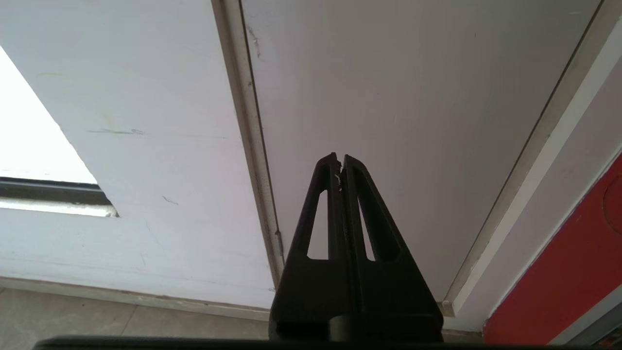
please estimate depth for point 86,250
Answer: 1.019 m
How far is it from point 117,313 over to point 257,38?
Answer: 1.210 m
Guess how far point 453,143 is from the lens.
Answer: 0.597 m
